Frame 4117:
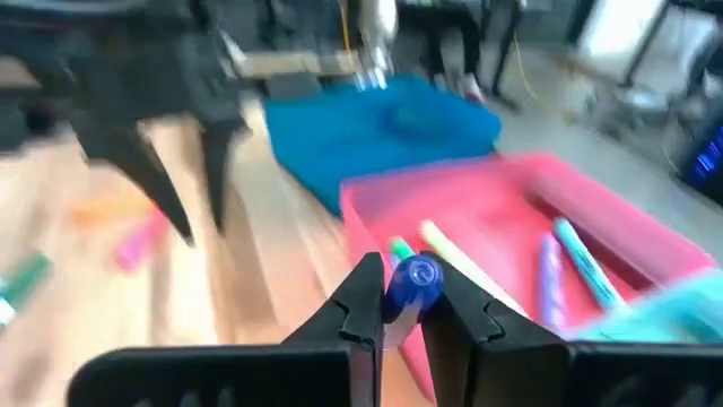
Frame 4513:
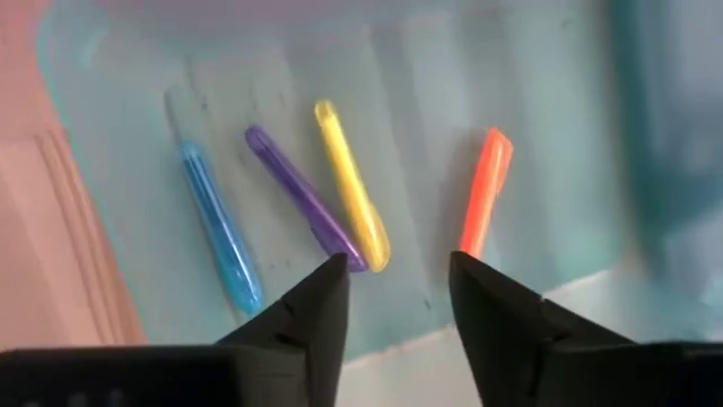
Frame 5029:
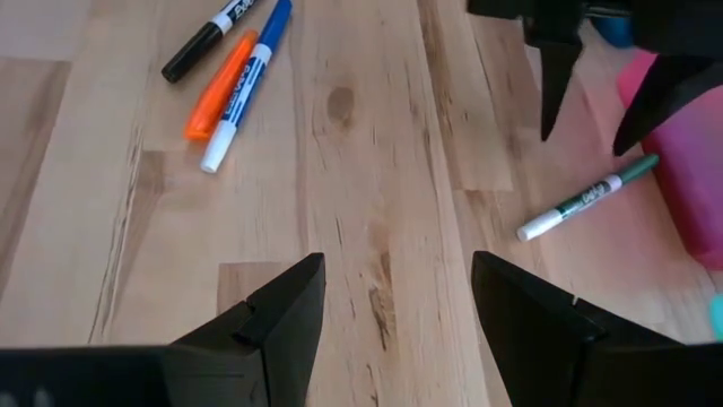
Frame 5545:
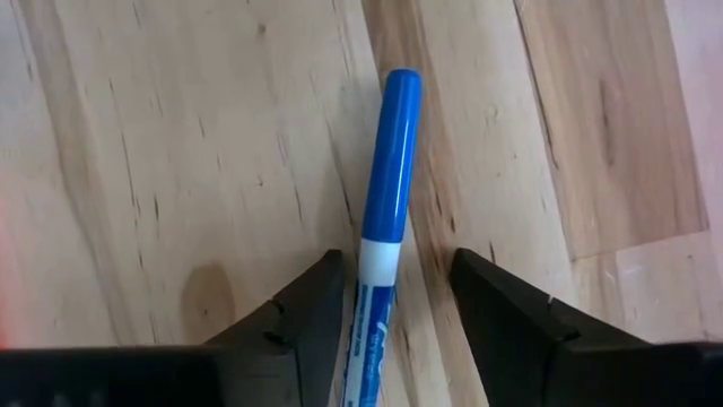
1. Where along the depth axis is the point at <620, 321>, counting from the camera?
11.3 cm
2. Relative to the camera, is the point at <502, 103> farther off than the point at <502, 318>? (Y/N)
Y
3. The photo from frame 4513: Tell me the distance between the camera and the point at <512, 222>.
20.8 cm
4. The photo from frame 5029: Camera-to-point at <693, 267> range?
24.1 cm
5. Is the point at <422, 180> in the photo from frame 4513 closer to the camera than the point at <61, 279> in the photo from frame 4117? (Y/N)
Y
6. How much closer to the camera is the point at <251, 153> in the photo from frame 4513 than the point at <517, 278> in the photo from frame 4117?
16.0 cm
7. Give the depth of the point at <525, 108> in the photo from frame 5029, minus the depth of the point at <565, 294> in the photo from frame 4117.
-5.8 cm
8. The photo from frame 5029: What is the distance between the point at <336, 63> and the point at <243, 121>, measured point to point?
7.6 cm
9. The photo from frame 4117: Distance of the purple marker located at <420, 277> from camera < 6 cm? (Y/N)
N
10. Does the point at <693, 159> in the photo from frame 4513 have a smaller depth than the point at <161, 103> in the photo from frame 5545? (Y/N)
N
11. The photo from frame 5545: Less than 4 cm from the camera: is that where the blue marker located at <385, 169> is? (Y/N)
N
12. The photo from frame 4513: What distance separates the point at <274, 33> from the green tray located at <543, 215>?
17.3 cm
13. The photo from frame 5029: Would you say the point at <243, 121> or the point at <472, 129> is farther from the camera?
the point at <472, 129>
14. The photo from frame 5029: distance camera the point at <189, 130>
19.9 cm
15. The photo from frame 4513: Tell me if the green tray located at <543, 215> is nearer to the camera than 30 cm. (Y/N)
Y
